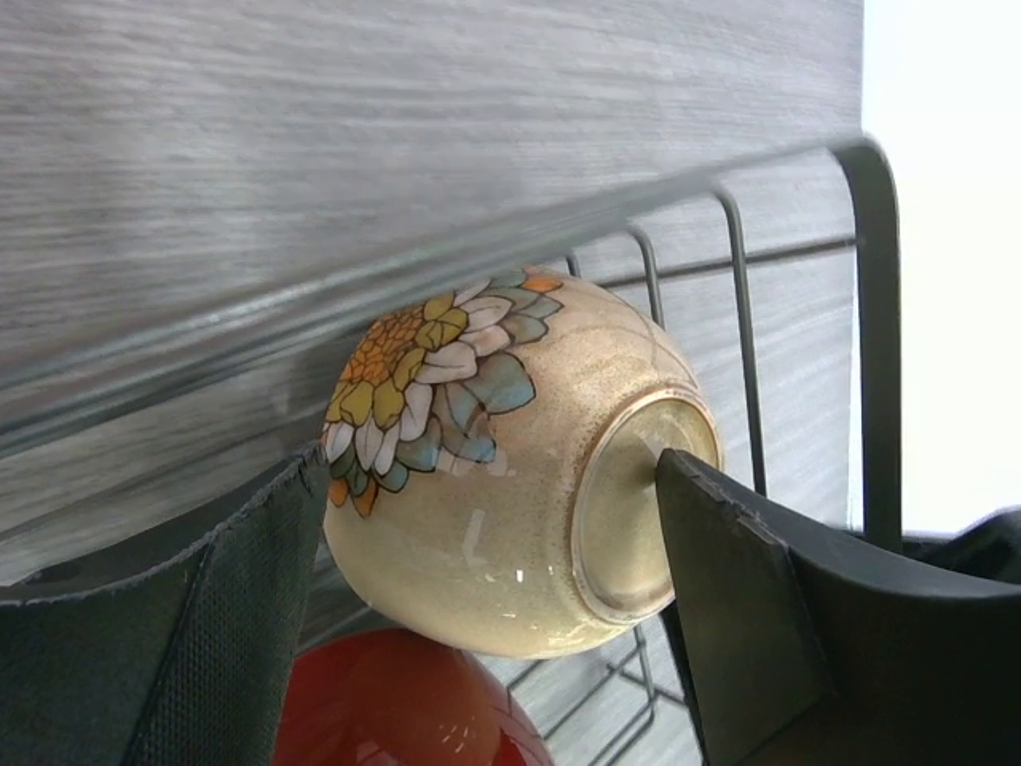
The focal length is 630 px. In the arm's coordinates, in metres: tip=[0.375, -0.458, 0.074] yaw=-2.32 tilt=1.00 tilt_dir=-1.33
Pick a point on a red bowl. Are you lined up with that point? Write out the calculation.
Red bowl: pixel (380, 698)
Spot straight below the gripper: (497, 463)
Offset right in the image: about -0.027 m
Offset up in the image: about -0.053 m
Image right, in the arm's axes = (cos(yaw), sin(yaw)) = (cos(-2.32), sin(-2.32)) = (-0.681, -0.732)
Image up, in the arm's axes = (-sin(yaw), cos(yaw)) = (0.732, -0.681)
Move = offset right * image right + offset up * image up = -0.027 * (-0.681, -0.732) + (-0.053) * (0.732, -0.681) = (-0.020, 0.056) m
New position = tip + move = (0.375, -0.458) + (-0.020, 0.056) = (0.355, -0.402) m
Length of the move = sqrt((-0.020)^2 + 0.056^2) = 0.059 m
Lined up (within 0.02 m)? 0.059 >= 0.02, so no
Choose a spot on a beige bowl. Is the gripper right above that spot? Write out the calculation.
Beige bowl: pixel (504, 414)
Spot straight below the gripper: (497, 463)
Offset right in the image: about -0.011 m
Offset up in the image: about 0.015 m
Image right, in the arm's axes = (cos(yaw), sin(yaw)) = (cos(-2.32), sin(-2.32)) = (-0.681, -0.732)
Image up, in the arm's axes = (-sin(yaw), cos(yaw)) = (0.732, -0.681)
Move = offset right * image right + offset up * image up = -0.011 * (-0.681, -0.732) + 0.015 * (0.732, -0.681) = (0.018, -0.002) m
New position = tip + move = (0.375, -0.458) + (0.018, -0.002) = (0.393, -0.460) m
Length of the move = sqrt(0.018^2 + (-0.002)^2) = 0.018 m
Lined up (within 0.02 m)? 0.018 < 0.02, so yes
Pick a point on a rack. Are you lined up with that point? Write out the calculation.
Rack: pixel (179, 351)
Spot straight below the gripper: (497, 463)
Offset right in the image: about -0.054 m
Offset up in the image: about 0.026 m
Image right, in the arm's axes = (cos(yaw), sin(yaw)) = (cos(-2.32), sin(-2.32)) = (-0.681, -0.732)
Image up, in the arm's axes = (-sin(yaw), cos(yaw)) = (0.732, -0.681)
Move = offset right * image right + offset up * image up = -0.054 * (-0.681, -0.732) + 0.026 * (0.732, -0.681) = (0.056, 0.022) m
New position = tip + move = (0.375, -0.458) + (0.056, 0.022) = (0.431, -0.436) m
Length of the move = sqrt(0.056^2 + 0.022^2) = 0.060 m
Lined up (within 0.02 m)? 0.060 >= 0.02, so no
